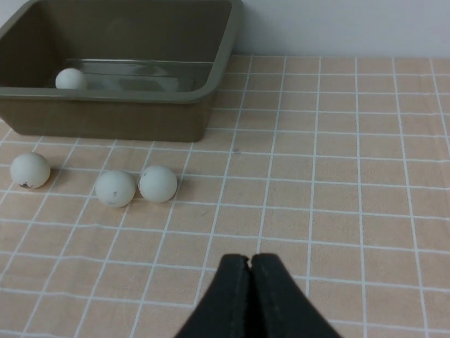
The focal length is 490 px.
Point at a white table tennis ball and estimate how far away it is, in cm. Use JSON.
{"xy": [30, 169], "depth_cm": 53.5}
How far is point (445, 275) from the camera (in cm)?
42.8
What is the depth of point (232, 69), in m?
0.690
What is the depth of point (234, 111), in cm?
62.3
